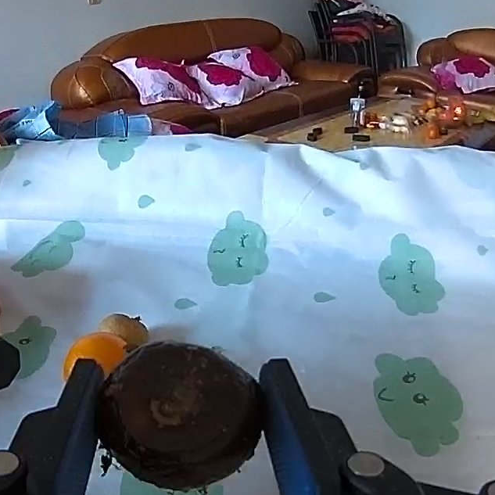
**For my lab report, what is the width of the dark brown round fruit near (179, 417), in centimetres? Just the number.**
3.7

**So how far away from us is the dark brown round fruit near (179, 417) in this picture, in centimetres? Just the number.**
10.1

